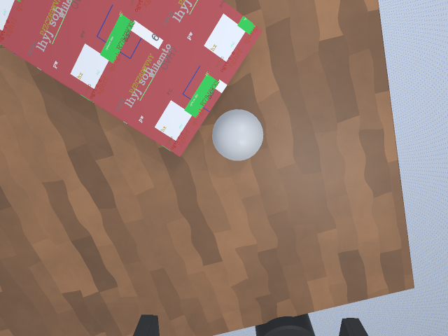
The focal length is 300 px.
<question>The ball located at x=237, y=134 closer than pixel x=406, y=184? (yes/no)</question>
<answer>yes</answer>
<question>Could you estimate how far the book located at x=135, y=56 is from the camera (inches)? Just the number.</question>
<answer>11.9</answer>
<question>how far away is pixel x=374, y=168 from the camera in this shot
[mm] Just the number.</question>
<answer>379</answer>
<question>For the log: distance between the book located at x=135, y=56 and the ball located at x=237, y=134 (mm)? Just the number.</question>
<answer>128</answer>
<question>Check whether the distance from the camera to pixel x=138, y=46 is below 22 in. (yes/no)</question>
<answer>yes</answer>
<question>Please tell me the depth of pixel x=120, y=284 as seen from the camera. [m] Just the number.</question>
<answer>0.438</answer>
